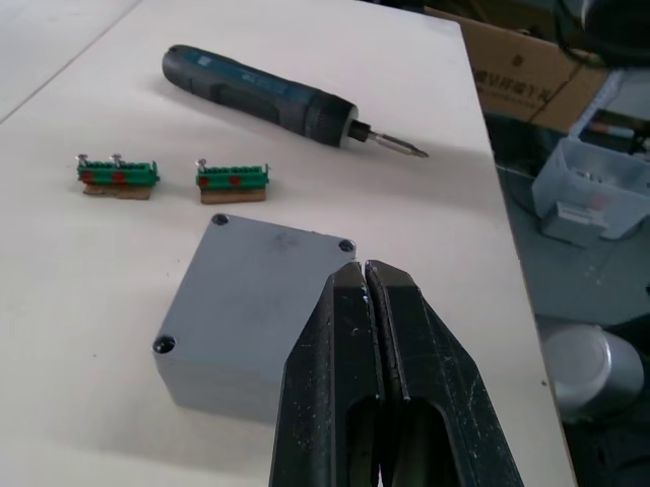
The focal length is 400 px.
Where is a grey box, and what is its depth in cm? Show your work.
Location: (254, 281)
Endpoints: (200, 409), (288, 228)
Apparent size = √((288 - 200)² + (409 - 228)²) = 201 px
Actual size ≈ 9.1 cm
Distance = focal length · actual size / apparent size = 400 · 9.1 / 201 = 18.1 cm
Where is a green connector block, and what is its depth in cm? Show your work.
Location: (247, 177)
Endpoints: (196, 179), (267, 176)
Apparent size = √((267 - 196)² + (179 - 176)²) = 71 px
Actual size ≈ 4.7 cm
Distance = focal length · actual size / apparent size = 400 · 4.7 / 71 = 26.5 cm
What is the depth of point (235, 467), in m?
0.172
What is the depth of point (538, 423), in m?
0.208
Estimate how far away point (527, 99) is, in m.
1.260
